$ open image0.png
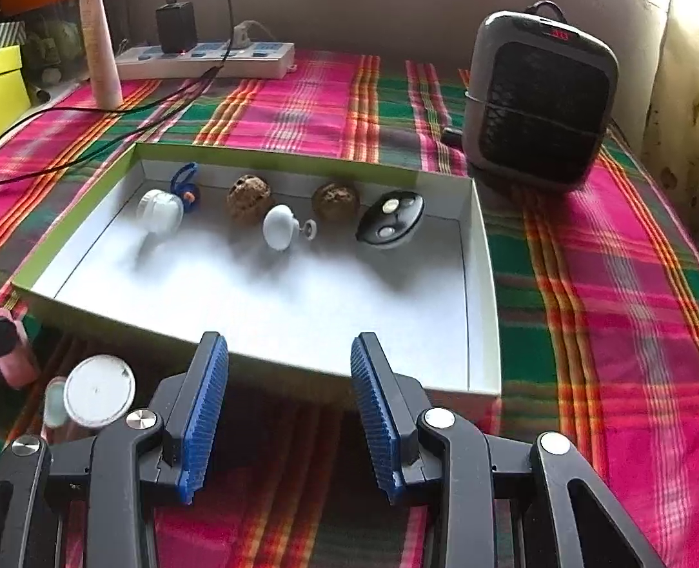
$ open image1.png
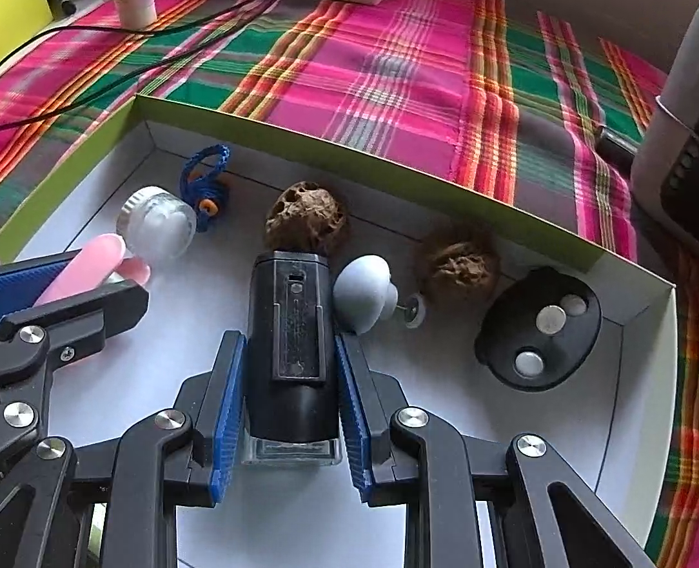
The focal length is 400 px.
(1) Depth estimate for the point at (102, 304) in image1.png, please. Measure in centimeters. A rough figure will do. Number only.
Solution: 10
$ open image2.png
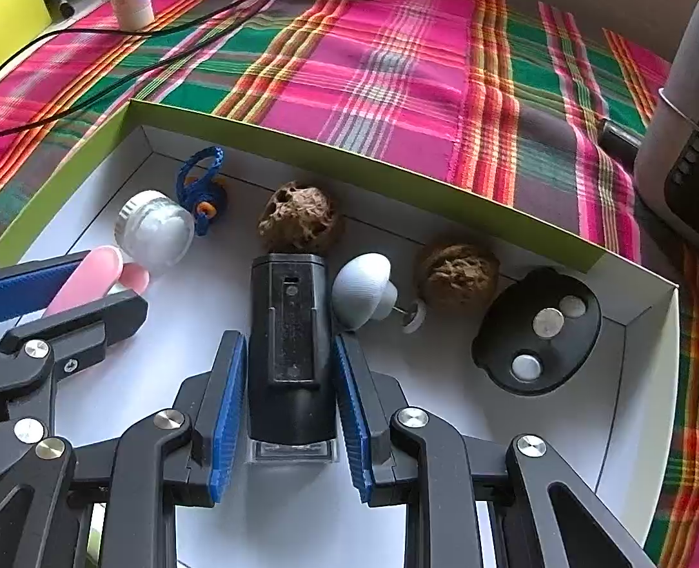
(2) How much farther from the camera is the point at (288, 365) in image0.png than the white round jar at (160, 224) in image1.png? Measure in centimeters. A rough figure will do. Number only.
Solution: 2
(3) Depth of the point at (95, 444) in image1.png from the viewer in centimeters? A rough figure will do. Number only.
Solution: 7
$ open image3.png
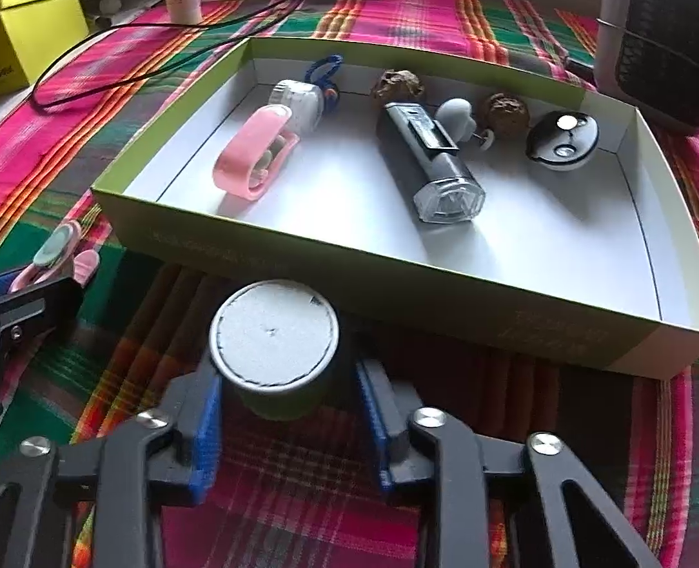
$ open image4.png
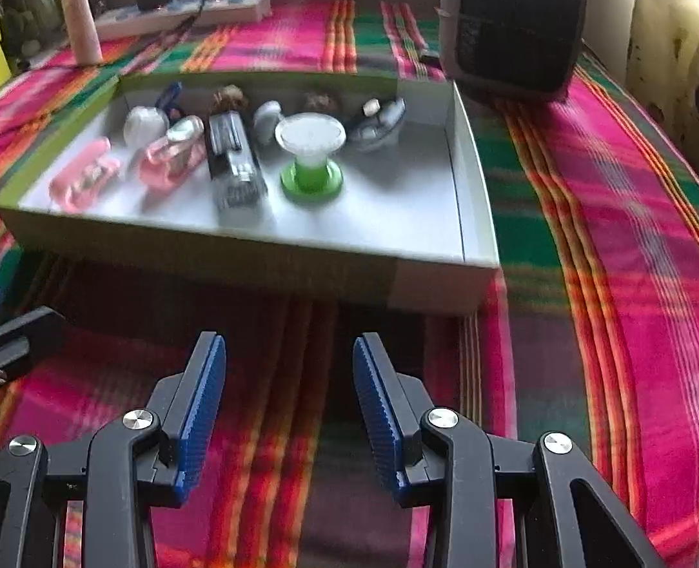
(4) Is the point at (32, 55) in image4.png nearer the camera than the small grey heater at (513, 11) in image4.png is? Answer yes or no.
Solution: No
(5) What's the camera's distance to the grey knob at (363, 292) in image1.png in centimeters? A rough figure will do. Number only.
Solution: 12
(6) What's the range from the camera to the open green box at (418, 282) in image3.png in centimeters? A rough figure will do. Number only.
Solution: 11
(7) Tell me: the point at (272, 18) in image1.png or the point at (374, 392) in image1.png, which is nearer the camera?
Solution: point at (374, 392) in image1.png
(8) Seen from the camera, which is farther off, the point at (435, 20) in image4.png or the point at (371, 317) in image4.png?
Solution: point at (435, 20) in image4.png
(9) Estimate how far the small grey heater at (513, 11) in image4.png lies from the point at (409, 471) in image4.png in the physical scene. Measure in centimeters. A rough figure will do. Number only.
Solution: 30
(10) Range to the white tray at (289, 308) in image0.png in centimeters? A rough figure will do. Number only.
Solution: 21
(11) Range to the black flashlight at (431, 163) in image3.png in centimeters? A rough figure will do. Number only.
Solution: 15
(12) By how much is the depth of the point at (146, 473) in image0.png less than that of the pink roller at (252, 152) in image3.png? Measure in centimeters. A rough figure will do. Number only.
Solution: 9
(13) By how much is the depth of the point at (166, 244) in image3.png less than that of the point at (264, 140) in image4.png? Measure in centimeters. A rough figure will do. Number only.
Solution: 8
